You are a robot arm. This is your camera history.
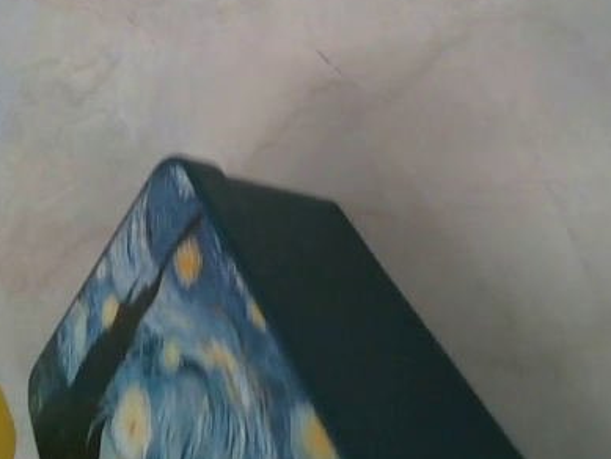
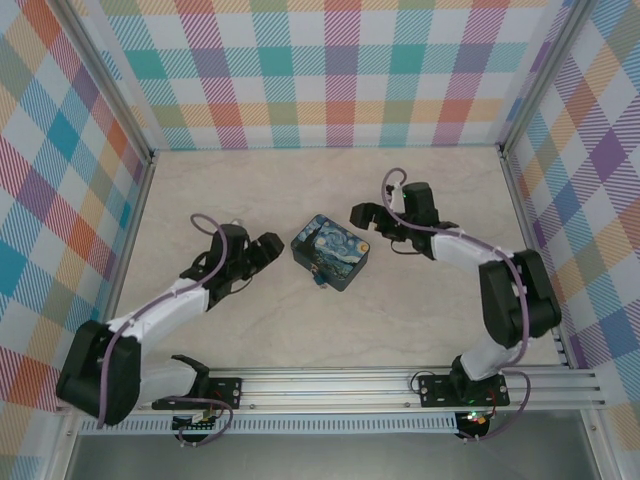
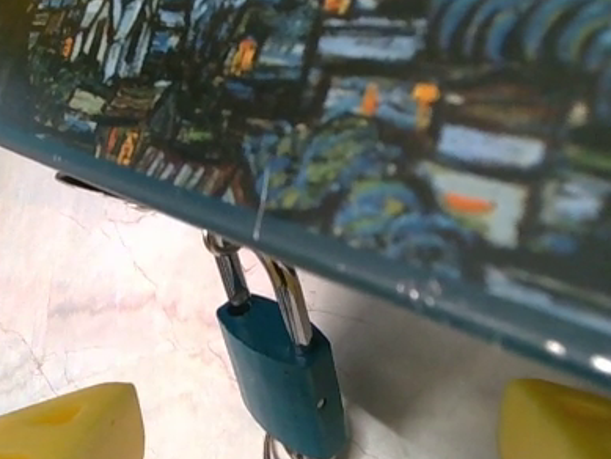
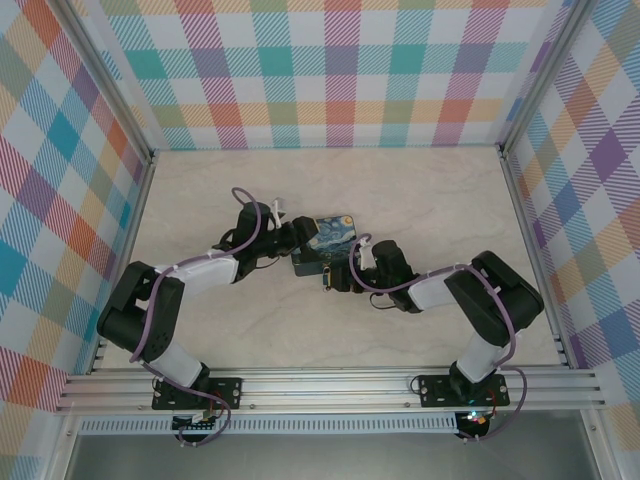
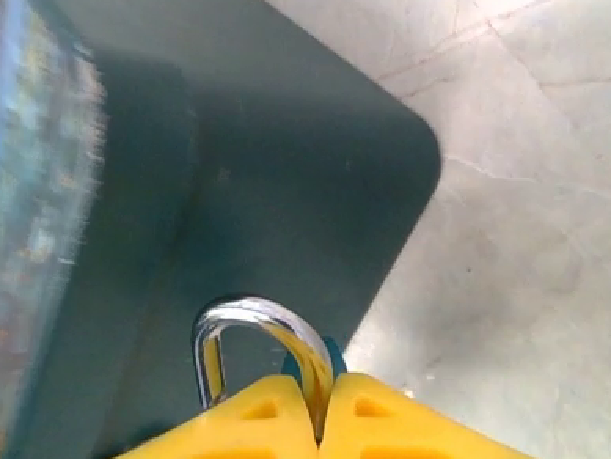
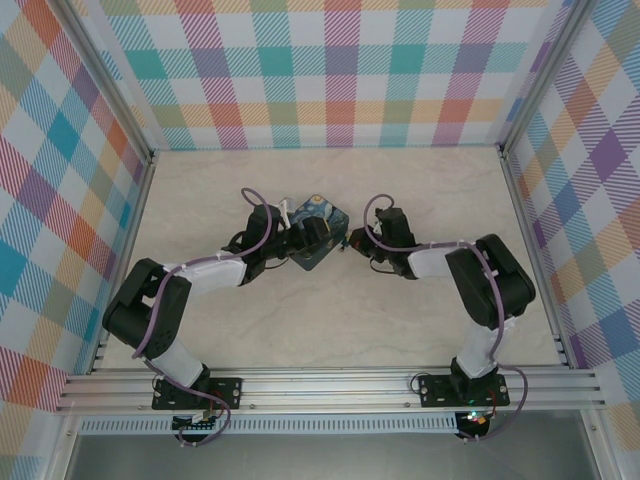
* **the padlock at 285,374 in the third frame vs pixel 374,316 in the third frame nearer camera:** padlock at 285,374 in the third frame
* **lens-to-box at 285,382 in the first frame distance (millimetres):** 152
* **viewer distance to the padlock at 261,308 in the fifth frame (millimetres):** 98
